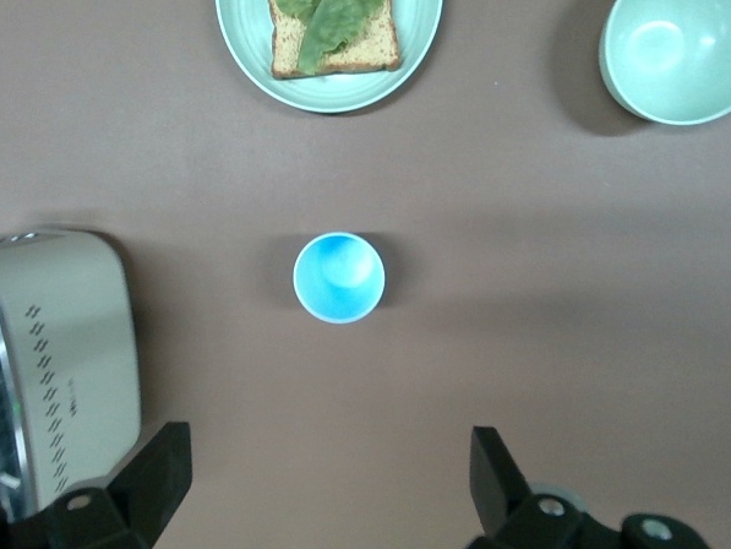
Q1. what depth is the point at x=432, y=93 at
Give it in m.
A1. 0.445 metres

Q2. Camera-to-point at x=539, y=434 range in m?
A2. 0.509 metres

Q3. Say the depth of the point at x=195, y=428. Give it in m.
A3. 0.526 metres

Q4. I'd like the distance from the camera to the point at x=431, y=173. Give it in m.
A4. 0.460 metres

Q5. Compute the norm of the vector from the point at x=539, y=434 to the point at x=115, y=197. Give it in m.
A5. 0.507 metres

